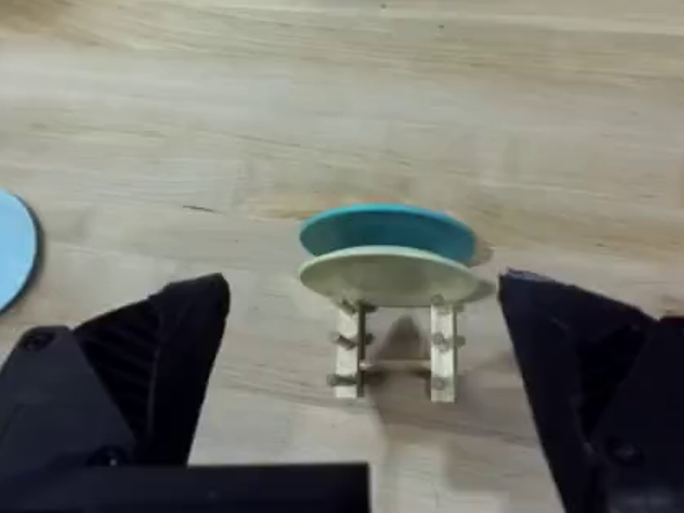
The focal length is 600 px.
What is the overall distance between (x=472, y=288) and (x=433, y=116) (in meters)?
0.159

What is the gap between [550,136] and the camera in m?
0.445

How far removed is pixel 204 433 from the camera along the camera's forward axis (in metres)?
0.452

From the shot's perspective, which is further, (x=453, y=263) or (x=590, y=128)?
(x=590, y=128)

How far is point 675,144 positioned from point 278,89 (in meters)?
0.310

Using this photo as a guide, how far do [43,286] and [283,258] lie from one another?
0.678ft

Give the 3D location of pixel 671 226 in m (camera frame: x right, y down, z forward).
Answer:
(0.233, -0.021, 0.416)

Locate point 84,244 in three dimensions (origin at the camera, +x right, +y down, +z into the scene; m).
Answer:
(-0.215, -0.010, 0.505)

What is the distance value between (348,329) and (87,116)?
305 mm

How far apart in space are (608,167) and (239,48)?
0.316 m

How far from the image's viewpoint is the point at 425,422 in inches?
16.64

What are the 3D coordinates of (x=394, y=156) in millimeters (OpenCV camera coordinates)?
(41, -79, 466)

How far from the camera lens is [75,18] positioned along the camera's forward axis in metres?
0.553

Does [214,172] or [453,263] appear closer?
[453,263]

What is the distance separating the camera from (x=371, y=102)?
1.573 ft

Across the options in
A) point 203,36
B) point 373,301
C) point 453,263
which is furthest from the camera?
point 203,36

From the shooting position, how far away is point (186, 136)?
1.661 feet

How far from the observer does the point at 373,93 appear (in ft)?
1.577

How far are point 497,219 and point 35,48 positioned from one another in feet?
1.465

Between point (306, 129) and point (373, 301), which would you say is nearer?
point (373, 301)

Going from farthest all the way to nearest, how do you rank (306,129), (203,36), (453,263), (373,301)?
(203,36), (306,129), (373,301), (453,263)

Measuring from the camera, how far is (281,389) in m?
0.448

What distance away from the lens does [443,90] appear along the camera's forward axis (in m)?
0.469
